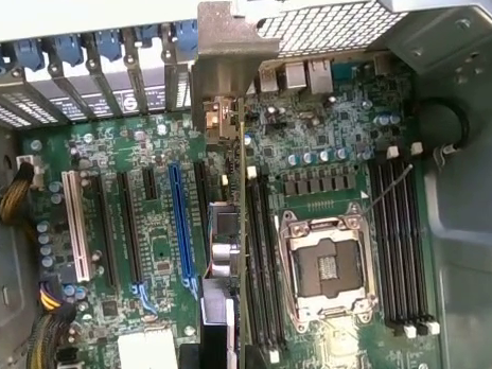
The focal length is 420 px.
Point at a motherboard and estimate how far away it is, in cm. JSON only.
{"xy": [137, 193], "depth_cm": 33.3}
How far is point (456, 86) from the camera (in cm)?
29.7
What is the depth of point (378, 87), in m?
0.340
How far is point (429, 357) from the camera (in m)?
0.355
